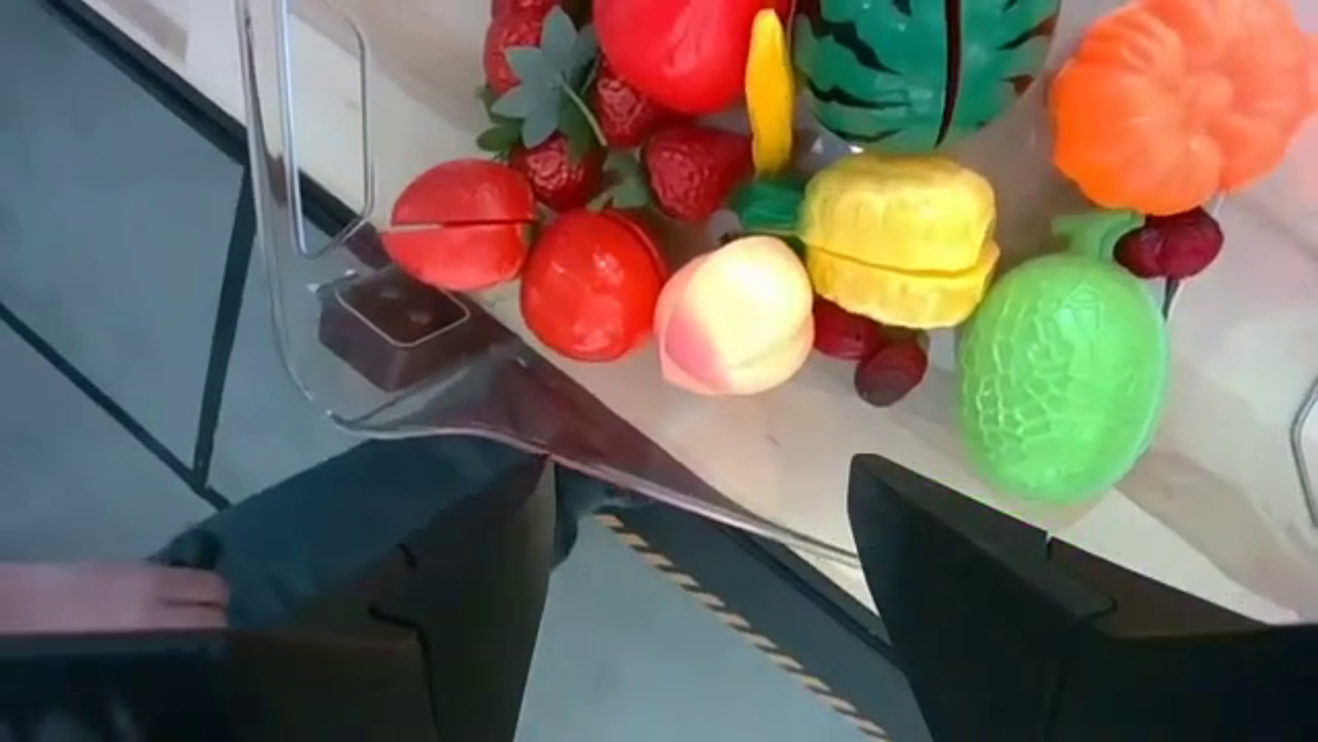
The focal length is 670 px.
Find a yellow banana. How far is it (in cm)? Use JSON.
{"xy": [771, 102], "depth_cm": 18.4}
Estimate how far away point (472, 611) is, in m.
0.07
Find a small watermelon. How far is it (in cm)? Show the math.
Position in the image: (917, 69)
Edge pixels: (802, 76), (1036, 76)
Apparent span = 1036 - 802 = 234 px
Physical span ~ 5.6 cm
Distance from the camera = focal length * physical span / apparent span = 670 * 5.6 / 234 = 16.0 cm
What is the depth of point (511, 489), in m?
0.09
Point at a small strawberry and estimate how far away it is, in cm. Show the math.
Position in the image: (565, 178)
Edge pixels: (524, 173), (602, 173)
Apparent span = 602 - 524 = 78 px
Physical span ~ 2.7 cm
Distance from the camera = focal length * physical span / apparent span = 670 * 2.7 / 78 = 23.2 cm
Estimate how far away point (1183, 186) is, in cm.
15.4
